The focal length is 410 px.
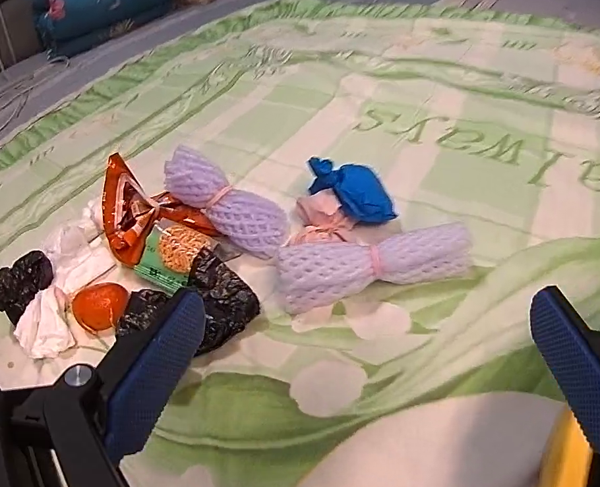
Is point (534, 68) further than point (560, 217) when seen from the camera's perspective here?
Yes

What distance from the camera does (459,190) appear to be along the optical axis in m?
0.384

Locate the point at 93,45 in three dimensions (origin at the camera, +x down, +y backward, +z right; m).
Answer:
(-0.734, -1.341, -0.868)

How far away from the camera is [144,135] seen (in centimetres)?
63.3

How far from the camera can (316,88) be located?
614 millimetres

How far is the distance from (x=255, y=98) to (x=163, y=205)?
343mm

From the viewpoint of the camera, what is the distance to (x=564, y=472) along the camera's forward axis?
133 mm

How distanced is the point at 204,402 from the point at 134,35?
59.81 inches

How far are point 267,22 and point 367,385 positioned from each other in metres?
1.029

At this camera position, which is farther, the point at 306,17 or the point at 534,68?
the point at 306,17

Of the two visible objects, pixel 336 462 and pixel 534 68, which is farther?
pixel 534 68

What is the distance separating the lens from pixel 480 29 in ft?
2.220

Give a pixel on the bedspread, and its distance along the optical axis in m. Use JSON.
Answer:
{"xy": [432, 90], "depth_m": 0.534}

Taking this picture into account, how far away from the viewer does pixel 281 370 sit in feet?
0.936

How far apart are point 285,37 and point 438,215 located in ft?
2.306

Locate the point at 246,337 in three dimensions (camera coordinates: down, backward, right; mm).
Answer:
(74, -312, -43)

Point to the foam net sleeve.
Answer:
(364, 263)

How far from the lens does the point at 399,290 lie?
0.318 metres

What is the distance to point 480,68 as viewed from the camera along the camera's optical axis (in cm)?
57.2
